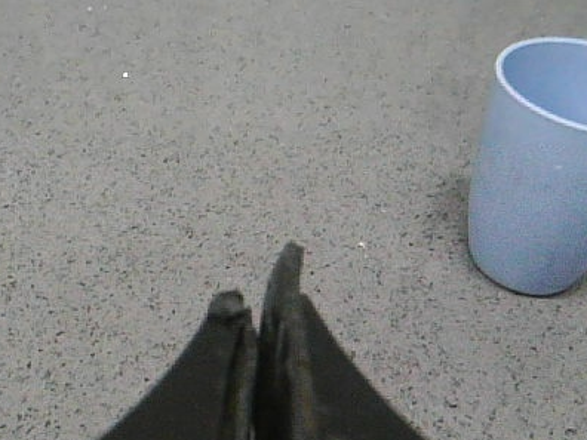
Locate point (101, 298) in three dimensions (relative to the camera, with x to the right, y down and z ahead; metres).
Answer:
(-0.090, 0.037, 0.339)

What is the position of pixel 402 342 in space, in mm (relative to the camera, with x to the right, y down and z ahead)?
(49, 56, 335)

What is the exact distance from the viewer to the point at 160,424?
0.079 metres

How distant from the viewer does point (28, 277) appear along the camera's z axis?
13.60 inches

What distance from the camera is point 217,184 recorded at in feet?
1.342

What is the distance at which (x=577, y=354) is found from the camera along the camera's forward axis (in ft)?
1.112

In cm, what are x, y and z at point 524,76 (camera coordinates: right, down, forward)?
(10.7, -6.7, 34.0)

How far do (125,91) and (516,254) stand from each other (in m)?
0.272

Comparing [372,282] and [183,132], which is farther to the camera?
[183,132]

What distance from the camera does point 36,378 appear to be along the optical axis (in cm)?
30.4

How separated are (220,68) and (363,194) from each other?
0.159 m

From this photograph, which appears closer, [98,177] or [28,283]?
[28,283]

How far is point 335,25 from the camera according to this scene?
569 millimetres

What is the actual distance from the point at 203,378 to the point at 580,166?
0.787 ft

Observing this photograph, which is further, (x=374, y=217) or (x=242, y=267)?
(x=374, y=217)

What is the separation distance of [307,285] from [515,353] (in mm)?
99

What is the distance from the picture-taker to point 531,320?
1.155 ft

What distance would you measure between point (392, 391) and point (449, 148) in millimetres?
190

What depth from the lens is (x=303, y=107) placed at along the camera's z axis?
1.564ft

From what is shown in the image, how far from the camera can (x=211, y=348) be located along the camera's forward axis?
0.100 metres

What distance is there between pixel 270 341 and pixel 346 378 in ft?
0.076

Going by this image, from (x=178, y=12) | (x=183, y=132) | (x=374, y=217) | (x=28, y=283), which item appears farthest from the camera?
(x=178, y=12)

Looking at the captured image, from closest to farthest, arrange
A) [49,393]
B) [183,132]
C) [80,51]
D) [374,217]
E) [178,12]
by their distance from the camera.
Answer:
[49,393] → [374,217] → [183,132] → [80,51] → [178,12]
